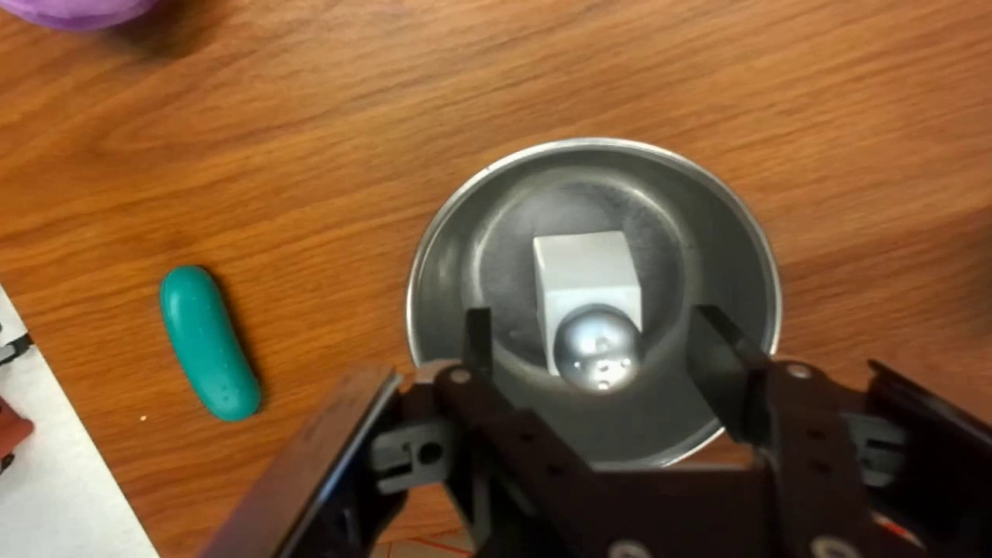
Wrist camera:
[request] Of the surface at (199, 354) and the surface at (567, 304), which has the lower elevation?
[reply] surface at (199, 354)
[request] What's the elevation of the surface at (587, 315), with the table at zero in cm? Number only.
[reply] 6.4
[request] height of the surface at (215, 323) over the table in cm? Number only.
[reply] 1.8
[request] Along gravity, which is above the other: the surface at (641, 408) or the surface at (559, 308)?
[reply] surface at (559, 308)
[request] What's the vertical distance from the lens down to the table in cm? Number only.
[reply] 22.7
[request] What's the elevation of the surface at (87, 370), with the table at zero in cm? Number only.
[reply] 0.0
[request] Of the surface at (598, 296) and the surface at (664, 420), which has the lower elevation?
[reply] surface at (664, 420)
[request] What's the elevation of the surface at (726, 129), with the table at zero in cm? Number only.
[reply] 0.0
